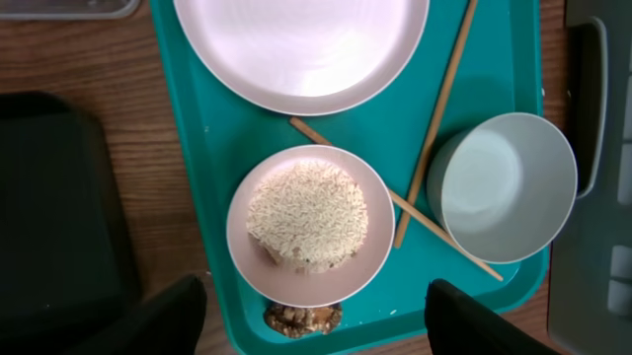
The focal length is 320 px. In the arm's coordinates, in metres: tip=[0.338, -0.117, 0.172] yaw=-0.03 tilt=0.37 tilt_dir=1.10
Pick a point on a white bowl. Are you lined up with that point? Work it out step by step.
White bowl: pixel (501, 187)
Spot straight below the gripper: (282, 195)
Error right in the image ≈ 0.201 m
Error up in the image ≈ 0.001 m
Image right, in the arm's axes = (cos(yaw), sin(yaw)) = (cos(-0.03), sin(-0.03)) = (1.000, -0.030)
Image up, in the arm's axes = (-sin(yaw), cos(yaw)) = (0.030, 1.000)
Move = error right * image right + error up * image up = 0.201 * (1.000, -0.030) + 0.001 * (0.030, 1.000) = (0.201, -0.005) m
New position = tip + move = (0.338, -0.117) + (0.201, -0.005) = (0.539, -0.122) m
Length of the move = sqrt(0.201^2 + (-0.005)^2) = 0.201 m
Lined up (within 0.02 m)? 0.201 >= 0.02, so no
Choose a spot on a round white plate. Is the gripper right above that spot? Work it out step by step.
Round white plate: pixel (308, 55)
Spot straight below the gripper: (282, 195)
Error right in the image ≈ 0.022 m
Error up in the image ≈ 0.109 m
Image right, in the arm's axes = (cos(yaw), sin(yaw)) = (cos(-0.03), sin(-0.03)) = (1.000, -0.030)
Image up, in the arm's axes = (-sin(yaw), cos(yaw)) = (0.030, 1.000)
Move = error right * image right + error up * image up = 0.022 * (1.000, -0.030) + 0.109 * (0.030, 1.000) = (0.025, 0.108) m
New position = tip + move = (0.338, -0.117) + (0.025, 0.108) = (0.363, -0.009) m
Length of the move = sqrt(0.025^2 + 0.108^2) = 0.111 m
Lined up (within 0.02 m)? 0.111 >= 0.02, so no
